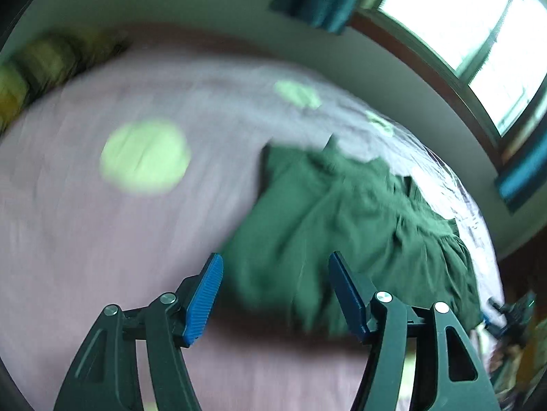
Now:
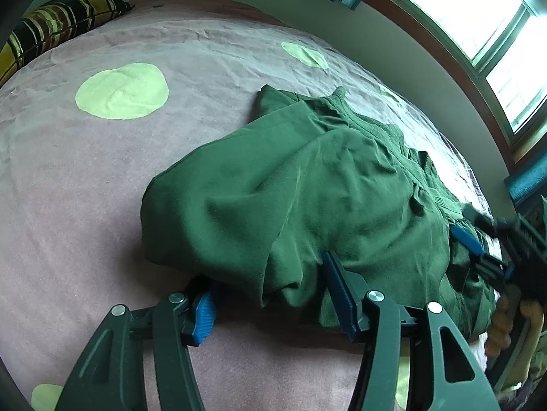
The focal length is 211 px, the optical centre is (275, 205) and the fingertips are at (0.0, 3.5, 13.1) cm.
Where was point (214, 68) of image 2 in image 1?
[220, 124]
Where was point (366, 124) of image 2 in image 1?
[354, 171]
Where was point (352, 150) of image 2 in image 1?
[345, 204]
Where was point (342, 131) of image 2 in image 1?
[336, 190]
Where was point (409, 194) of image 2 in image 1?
[392, 229]
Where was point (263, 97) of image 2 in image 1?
[269, 155]
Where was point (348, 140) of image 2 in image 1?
[341, 197]
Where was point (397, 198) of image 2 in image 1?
[382, 237]
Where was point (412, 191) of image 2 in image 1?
[395, 225]
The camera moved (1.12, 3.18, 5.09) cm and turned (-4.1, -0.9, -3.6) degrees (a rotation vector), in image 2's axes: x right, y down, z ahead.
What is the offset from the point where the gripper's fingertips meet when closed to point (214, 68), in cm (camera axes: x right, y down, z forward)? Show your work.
Match in image 1: (220, 124)
Lens distortion: too large to triangulate
Estimated depth ≈ 20.6 cm
Right of the camera ≈ -7.2 cm
Down from the camera ≈ -16.2 cm
Offset = (right, down, depth) - fingertips = (-7.2, -16.2, 20.6) - (0.0, 3.5, 13.1) = (-7.2, -19.7, 7.5) cm
Between the fingers? no
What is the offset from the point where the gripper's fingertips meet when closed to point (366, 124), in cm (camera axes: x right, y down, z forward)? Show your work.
Match in image 1: (354, 171)
Lens distortion: too large to triangulate
Estimated depth ≈ 21.0 cm
Right of the camera ≈ 10.2 cm
Down from the camera ≈ -9.1 cm
Offset = (right, down, depth) - fingertips = (10.2, -9.1, 21.0) - (0.0, 3.5, 13.1) = (10.2, -12.6, 7.9) cm
Between the fingers? no
